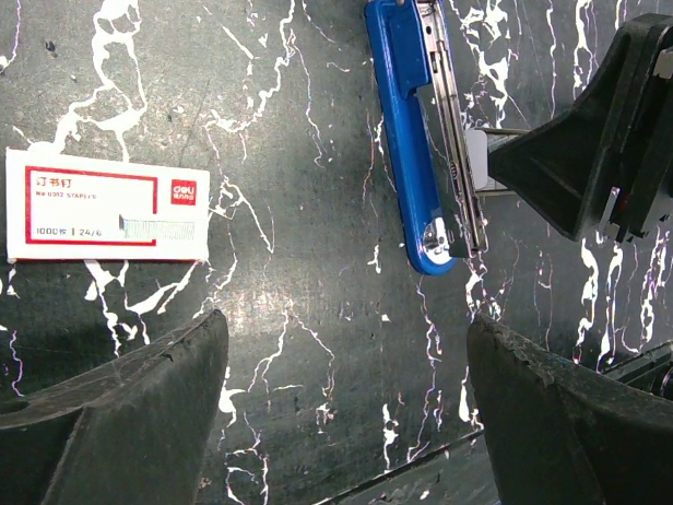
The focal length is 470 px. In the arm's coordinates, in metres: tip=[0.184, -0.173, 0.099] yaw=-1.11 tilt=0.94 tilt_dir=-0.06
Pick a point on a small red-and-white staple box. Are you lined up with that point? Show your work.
Small red-and-white staple box: at (106, 206)
Spot straight below the gripper: (241, 288)
Error right in the image: about -0.058 m
Error up in the image: about 0.037 m
Image right, in the arm's axes = (cos(yaw), sin(yaw)) = (cos(-1.11), sin(-1.11)) = (0.445, -0.896)
Image up, in the arm's axes = (-sin(yaw), cos(yaw)) = (0.896, 0.445)
Move = error right * image right + error up * image up = -0.058 * (0.445, -0.896) + 0.037 * (0.896, 0.445) = (0.007, 0.068) m
Target = tip + move = (0.184, -0.173) + (0.007, 0.068) = (0.191, -0.105) m
Length of the move = sqrt(0.007^2 + 0.068^2) = 0.068 m
Lined up (within 0.02 m)? 0.068 >= 0.02, so no
